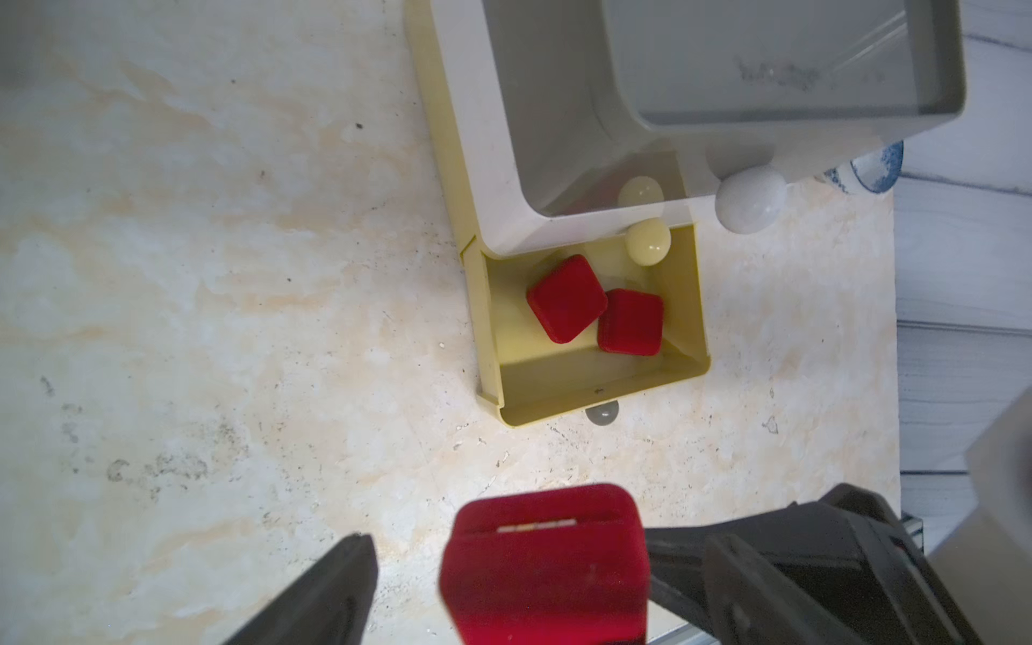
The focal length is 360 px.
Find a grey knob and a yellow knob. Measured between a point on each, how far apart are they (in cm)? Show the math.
Grey knob: pixel (601, 414), depth ≈ 32.0 cm
Yellow knob: pixel (648, 241), depth ≈ 22.0 cm
Offset across the image ≈ 11.8 cm
Depth offset = 32.0 − 22.0 = 10.0 cm
Distance = √(offset across the image² + depth offset²) = √(11.8² + 10.0²) = 15.5 cm
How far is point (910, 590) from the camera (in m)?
0.105
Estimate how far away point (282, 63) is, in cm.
24.5
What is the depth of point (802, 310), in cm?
46.7
